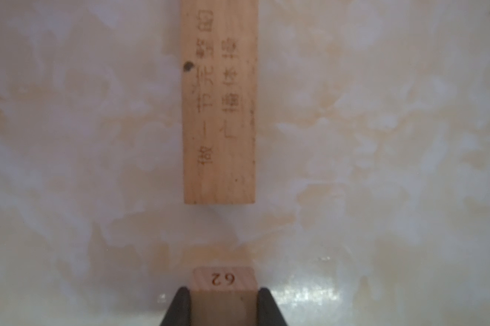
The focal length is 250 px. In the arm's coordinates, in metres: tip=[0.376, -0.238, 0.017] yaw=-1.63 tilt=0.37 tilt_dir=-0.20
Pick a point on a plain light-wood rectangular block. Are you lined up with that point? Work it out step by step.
Plain light-wood rectangular block: pixel (227, 152)
Where the gripper would land: (224, 299)
Gap right in the picture ≈ 0.001 m
Gap up in the picture ≈ 0.054 m
Picture right, in the arm's axes = (cos(yaw), sin(yaw)) = (cos(-1.63), sin(-1.63)) = (-0.059, -0.998)
Picture up, in the arm's axes = (-sin(yaw), cos(yaw)) = (0.998, -0.059)
Move = gap right · picture right + gap up · picture up = 0.001 · (-0.059, -0.998) + 0.054 · (0.998, -0.059) = (0.054, -0.004) m
Target = tip + move = (0.376, -0.238) + (0.054, -0.004) = (0.430, -0.242) m
Length of the move = √(0.054² + (-0.004)²) = 0.054 m
Lined up (within 0.02 m)? 0.054 ≥ 0.02, so no
